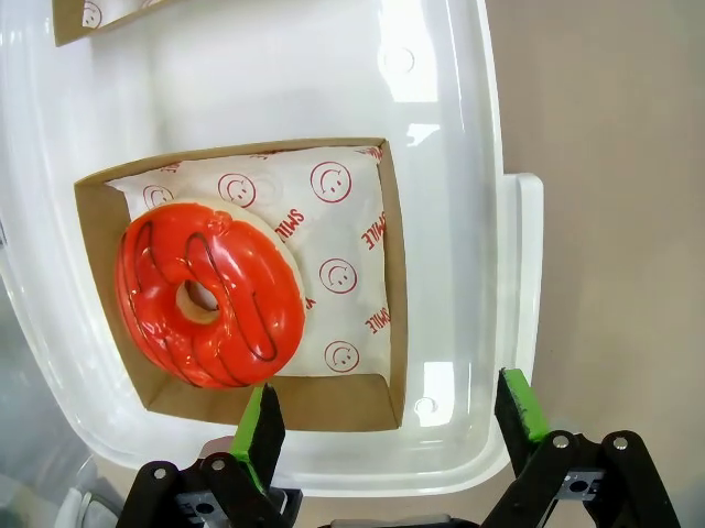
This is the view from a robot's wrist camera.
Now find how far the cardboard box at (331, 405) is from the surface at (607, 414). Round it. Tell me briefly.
About 18 cm, straight-line.

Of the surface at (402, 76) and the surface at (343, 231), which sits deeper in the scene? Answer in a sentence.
The farther one is the surface at (343, 231).

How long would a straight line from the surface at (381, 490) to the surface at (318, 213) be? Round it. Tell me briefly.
17 cm or so.

